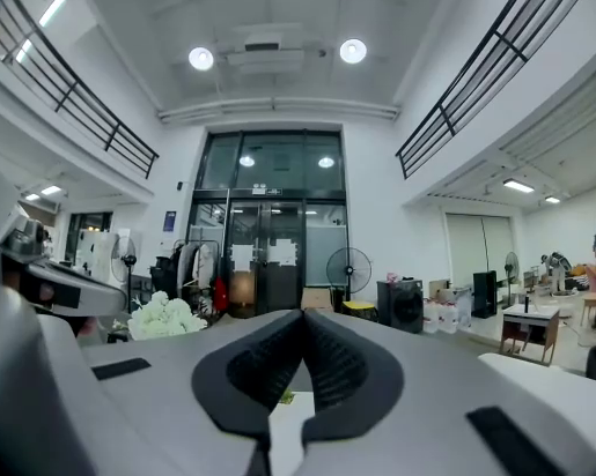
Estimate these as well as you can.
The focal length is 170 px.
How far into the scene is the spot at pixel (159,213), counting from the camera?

~3.66 meters

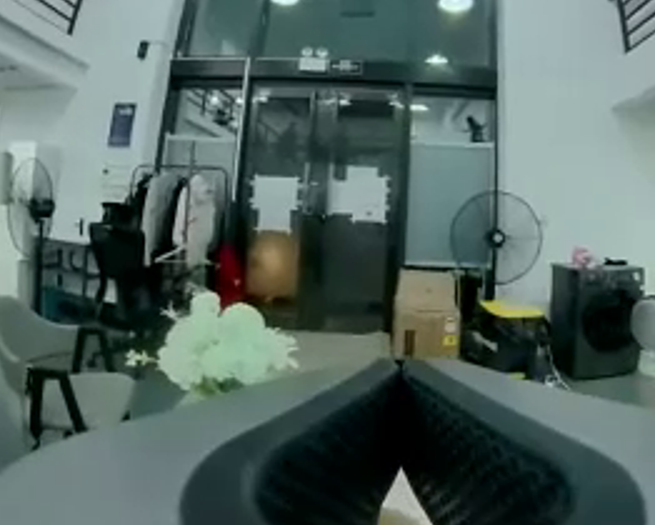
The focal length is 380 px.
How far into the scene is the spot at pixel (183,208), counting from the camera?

~3.35 meters

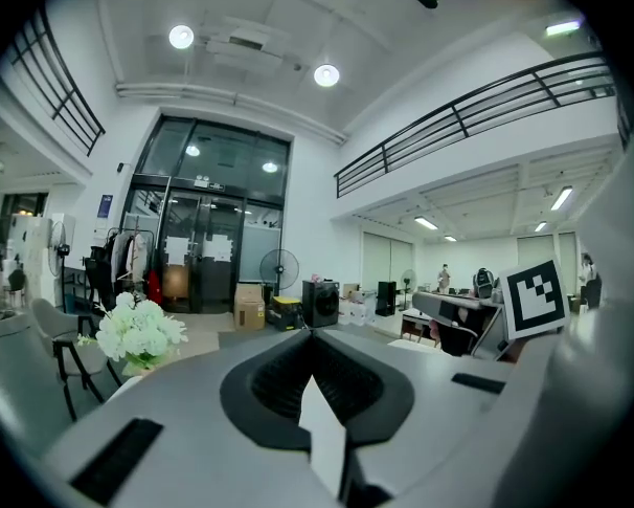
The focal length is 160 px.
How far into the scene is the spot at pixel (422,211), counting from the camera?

~3.66 meters

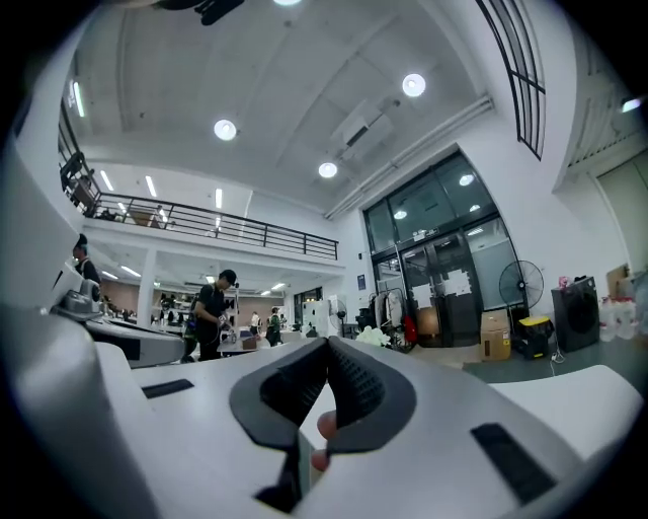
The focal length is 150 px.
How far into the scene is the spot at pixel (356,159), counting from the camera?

~4.56 meters

